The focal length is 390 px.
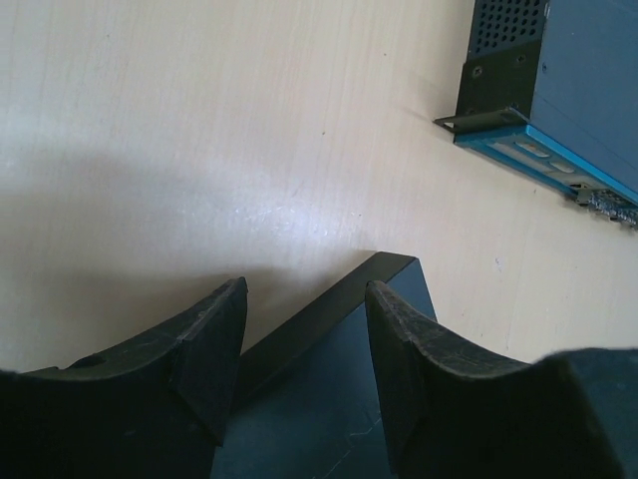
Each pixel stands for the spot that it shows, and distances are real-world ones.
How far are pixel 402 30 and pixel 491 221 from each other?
0.130 m

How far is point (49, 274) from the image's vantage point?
0.378ft

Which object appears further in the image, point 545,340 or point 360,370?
point 545,340

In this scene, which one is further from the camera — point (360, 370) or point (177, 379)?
point (360, 370)

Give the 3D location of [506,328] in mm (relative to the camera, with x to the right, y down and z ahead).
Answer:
(132, 59, 276)

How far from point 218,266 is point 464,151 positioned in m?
0.158

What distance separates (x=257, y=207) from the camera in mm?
153

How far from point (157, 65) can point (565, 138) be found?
20.2 centimetres

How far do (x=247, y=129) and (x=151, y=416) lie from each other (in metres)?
0.110

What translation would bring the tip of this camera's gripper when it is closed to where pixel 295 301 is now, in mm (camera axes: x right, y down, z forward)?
(-5, 8, 18)

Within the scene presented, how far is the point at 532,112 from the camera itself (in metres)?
0.185

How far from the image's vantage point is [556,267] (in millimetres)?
313

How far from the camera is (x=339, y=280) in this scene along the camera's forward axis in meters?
0.180

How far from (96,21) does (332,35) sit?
0.297ft

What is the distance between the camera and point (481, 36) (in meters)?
0.212

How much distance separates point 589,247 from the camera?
0.349 meters

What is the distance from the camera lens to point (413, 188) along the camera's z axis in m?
0.204

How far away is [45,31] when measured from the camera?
0.358 feet

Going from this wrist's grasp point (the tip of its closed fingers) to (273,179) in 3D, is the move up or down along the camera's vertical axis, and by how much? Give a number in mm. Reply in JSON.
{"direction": "up", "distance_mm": 42}

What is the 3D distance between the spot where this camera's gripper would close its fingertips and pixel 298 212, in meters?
0.034

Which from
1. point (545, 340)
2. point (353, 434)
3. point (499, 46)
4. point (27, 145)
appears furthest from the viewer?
point (545, 340)

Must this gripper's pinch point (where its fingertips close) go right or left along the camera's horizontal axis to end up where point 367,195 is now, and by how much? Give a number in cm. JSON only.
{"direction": "right", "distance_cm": 2.7}

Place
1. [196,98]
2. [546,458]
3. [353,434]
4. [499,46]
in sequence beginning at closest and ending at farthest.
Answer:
[546,458]
[196,98]
[353,434]
[499,46]

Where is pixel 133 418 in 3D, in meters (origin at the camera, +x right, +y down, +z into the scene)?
(-0.029, 0.026, 0.059)

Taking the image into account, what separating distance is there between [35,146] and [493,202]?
238mm

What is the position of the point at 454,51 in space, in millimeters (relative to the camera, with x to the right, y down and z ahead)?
(73, -106, 212)

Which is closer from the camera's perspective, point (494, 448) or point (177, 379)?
point (494, 448)
